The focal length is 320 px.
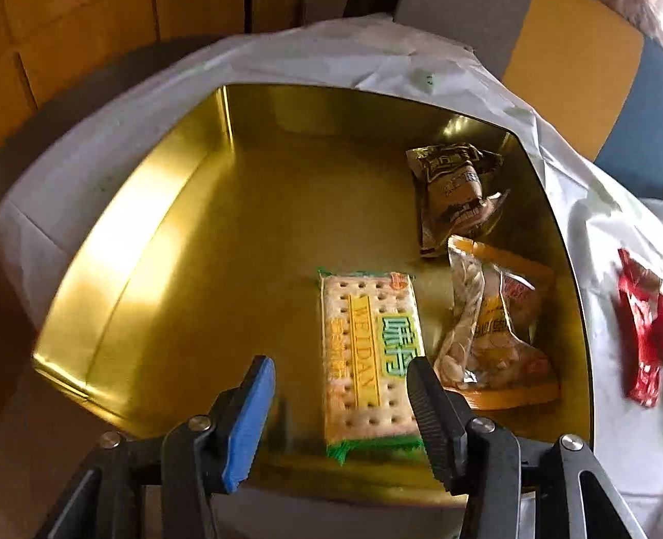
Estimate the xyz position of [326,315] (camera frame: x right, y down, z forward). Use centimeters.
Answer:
(-0.2, 2.2, 15.3)

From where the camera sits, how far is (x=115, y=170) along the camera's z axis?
244 mm

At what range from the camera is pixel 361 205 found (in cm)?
23.2

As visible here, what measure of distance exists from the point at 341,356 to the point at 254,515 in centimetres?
9.8

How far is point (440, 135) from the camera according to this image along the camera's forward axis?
0.26 metres

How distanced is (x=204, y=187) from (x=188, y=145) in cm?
3.9

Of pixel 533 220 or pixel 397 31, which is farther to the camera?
pixel 397 31

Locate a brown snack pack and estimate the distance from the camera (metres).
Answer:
(455, 193), 0.202 metres

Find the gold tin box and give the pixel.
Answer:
(152, 250)

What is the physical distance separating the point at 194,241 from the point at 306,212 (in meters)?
0.08

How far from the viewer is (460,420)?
0.07 metres

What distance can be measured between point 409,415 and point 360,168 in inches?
7.82

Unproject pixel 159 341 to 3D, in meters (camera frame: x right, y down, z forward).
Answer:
(-0.102, 0.042, 0.163)

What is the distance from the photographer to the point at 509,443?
6.1 cm

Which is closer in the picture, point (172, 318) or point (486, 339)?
point (486, 339)

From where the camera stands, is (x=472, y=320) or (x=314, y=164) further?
(x=314, y=164)

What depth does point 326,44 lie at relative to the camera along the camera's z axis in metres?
0.45

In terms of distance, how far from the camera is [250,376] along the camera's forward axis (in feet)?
0.32

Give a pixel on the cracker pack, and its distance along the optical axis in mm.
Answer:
(367, 357), 139 mm

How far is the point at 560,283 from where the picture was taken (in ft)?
0.51

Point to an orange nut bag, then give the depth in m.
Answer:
[496,326], 0.148 m
